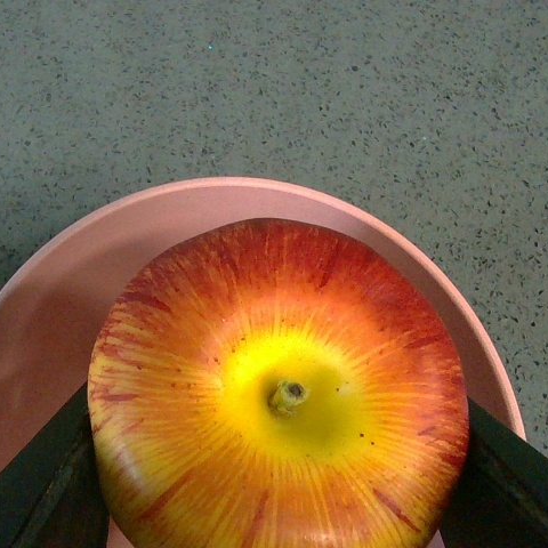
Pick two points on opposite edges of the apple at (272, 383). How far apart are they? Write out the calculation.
Actual span ≈ 6.2 cm
Edge pixels: (88, 383), (464, 383)
Span in the image = 464 - 88 = 376 px
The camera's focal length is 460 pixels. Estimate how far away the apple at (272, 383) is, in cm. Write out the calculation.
Distance from the camera = focal length · actual span / span in the image = 460 · 6.2 / 376 = 7.6 cm
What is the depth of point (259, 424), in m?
0.07
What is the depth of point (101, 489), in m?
0.08
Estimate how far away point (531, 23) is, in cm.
23.9
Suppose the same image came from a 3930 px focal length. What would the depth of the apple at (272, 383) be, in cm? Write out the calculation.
Distance from the camera = focal length · actual span / span in the image = 3930 · 6.2 / 376 = 64.8 cm
